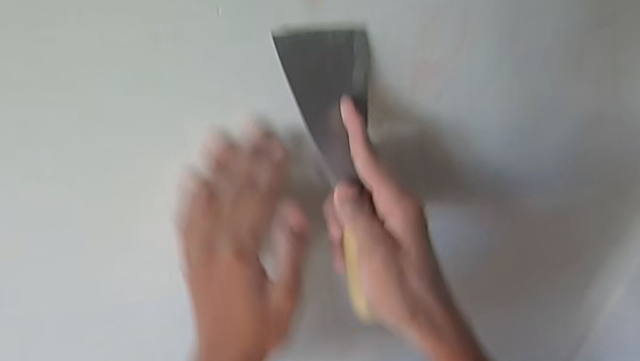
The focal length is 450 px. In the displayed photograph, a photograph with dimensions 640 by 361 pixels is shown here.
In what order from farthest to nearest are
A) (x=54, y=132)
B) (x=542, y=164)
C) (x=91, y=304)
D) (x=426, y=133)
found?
(x=91, y=304)
(x=54, y=132)
(x=542, y=164)
(x=426, y=133)

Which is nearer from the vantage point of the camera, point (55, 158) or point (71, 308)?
point (55, 158)

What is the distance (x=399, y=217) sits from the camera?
11.19 inches

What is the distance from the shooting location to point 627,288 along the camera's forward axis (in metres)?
0.780

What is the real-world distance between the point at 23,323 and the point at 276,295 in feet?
5.157

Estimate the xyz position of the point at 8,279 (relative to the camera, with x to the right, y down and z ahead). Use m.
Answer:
(-1.023, 0.326, 1.465)

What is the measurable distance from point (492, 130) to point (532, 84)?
5.8cm

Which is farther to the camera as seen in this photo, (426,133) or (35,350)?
(35,350)

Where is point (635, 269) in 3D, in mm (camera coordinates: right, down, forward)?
(539, 153, 763)

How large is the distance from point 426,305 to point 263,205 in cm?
12.4

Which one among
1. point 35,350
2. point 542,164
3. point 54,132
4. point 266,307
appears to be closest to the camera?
point 266,307

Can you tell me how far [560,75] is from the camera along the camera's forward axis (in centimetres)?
44.5

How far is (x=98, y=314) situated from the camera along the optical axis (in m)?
1.726

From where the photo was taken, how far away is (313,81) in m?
0.302

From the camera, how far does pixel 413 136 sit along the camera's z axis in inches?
15.92

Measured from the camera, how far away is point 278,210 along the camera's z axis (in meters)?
0.302

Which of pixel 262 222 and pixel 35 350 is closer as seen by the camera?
pixel 262 222

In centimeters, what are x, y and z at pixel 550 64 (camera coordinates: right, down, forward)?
(22.7, -11.4, 43.9)

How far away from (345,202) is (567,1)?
0.946 feet

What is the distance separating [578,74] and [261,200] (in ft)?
1.140

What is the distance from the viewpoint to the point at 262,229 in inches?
11.71

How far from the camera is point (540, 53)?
0.432m

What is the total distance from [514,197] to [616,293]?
43.0 centimetres
